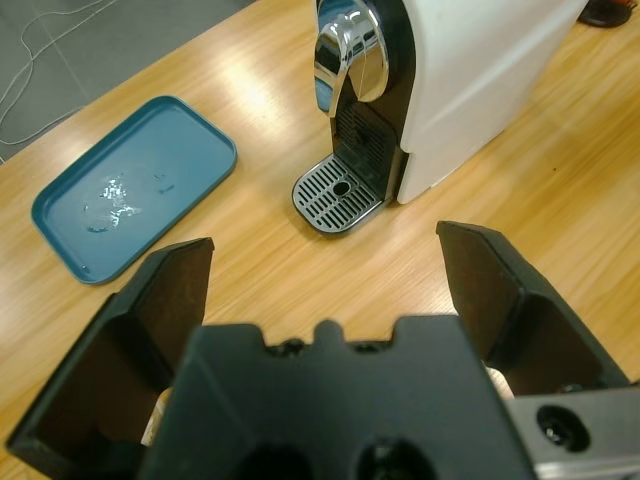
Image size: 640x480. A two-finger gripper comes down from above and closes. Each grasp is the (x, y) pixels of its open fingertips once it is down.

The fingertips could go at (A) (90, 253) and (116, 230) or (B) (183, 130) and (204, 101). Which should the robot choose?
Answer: B

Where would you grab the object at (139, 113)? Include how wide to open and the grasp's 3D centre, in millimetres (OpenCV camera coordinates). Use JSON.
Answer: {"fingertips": [[87, 147], [102, 163]], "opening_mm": 41, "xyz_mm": [-307, -137, 389]}

